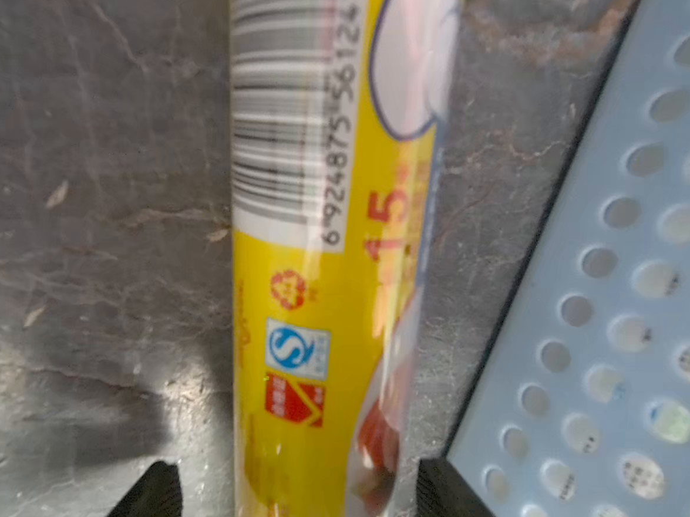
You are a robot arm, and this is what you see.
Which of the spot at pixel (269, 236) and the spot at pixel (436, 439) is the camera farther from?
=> The spot at pixel (436, 439).
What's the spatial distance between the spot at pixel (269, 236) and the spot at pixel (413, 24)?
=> 3.9 centimetres.
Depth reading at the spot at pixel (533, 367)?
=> 14.0 centimetres.
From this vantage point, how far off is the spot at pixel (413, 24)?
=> 6.3 centimetres.
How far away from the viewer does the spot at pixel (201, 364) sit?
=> 9.9 centimetres.
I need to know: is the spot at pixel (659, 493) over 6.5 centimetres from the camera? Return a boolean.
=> True
